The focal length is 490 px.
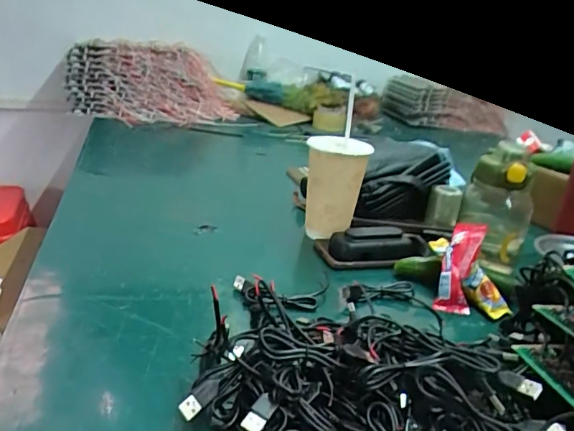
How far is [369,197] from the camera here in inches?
29.96

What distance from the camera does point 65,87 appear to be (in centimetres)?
117.2

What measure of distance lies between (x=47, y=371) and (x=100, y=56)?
92.1cm

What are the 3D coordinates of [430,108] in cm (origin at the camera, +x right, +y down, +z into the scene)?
(49.3, -36.7, 168.1)

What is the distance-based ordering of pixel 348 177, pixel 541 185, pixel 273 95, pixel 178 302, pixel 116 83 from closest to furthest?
pixel 178 302, pixel 348 177, pixel 541 185, pixel 116 83, pixel 273 95

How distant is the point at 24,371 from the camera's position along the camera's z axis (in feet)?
1.238

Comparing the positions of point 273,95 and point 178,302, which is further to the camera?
point 273,95

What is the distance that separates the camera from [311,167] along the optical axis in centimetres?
68.6

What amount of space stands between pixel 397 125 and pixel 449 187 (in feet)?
2.750

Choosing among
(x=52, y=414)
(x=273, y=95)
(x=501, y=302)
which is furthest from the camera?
(x=273, y=95)

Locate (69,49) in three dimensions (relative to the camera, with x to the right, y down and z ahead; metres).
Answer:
(-0.515, -0.392, 1.158)

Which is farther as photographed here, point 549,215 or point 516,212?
point 549,215

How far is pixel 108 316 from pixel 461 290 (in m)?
0.385

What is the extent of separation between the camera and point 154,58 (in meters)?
1.231

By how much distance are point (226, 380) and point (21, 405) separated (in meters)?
0.145

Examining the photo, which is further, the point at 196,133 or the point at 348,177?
the point at 196,133

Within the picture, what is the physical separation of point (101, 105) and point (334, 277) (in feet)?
2.704

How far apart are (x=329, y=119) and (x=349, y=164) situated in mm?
765

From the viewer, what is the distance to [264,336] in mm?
354

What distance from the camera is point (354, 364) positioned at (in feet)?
1.196

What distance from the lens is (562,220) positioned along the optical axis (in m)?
0.791

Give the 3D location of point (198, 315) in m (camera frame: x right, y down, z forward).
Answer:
(-0.087, 0.098, 0.477)

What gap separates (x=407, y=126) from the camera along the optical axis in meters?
1.632
